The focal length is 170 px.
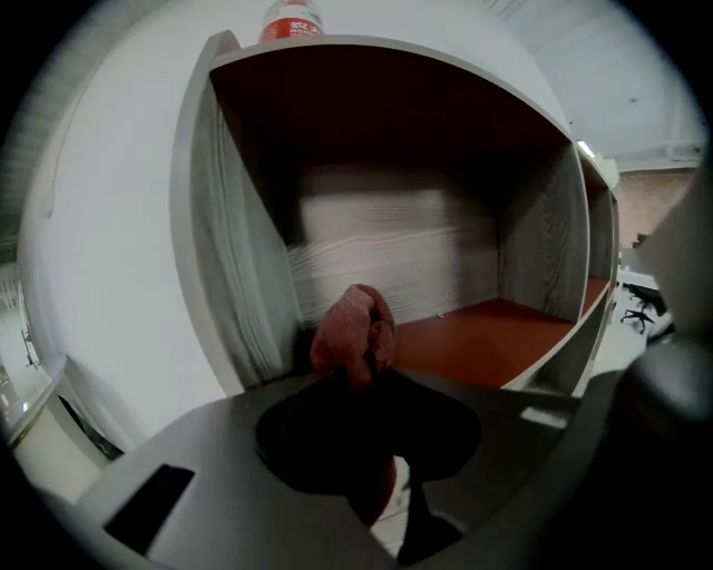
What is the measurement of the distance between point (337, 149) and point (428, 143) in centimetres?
9.3

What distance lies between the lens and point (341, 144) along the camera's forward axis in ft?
0.423

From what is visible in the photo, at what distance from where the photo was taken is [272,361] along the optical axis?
3.69 inches

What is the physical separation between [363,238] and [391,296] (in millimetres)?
76

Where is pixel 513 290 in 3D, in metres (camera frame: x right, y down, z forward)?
(0.234, 0.009, 0.204)

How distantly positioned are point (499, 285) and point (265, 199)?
0.332 m

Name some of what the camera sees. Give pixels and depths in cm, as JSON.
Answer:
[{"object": "shelf", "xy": [240, 279], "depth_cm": 7.7}, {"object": "wadded red cloth", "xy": [353, 328], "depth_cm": 9.7}]

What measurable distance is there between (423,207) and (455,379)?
185 mm

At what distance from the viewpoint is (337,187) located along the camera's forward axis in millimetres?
169

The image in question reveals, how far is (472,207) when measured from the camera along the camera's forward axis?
19.8 centimetres

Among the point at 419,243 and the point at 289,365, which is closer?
the point at 289,365

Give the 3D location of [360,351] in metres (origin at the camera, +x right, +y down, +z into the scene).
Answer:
(0.001, 0.038, 0.092)

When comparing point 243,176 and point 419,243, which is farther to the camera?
point 419,243

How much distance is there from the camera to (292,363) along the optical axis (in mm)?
125

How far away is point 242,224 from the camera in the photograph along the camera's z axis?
0.084m

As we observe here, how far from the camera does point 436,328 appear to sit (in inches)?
7.22

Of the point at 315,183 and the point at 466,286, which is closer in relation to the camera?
the point at 315,183

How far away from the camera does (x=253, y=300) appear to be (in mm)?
88
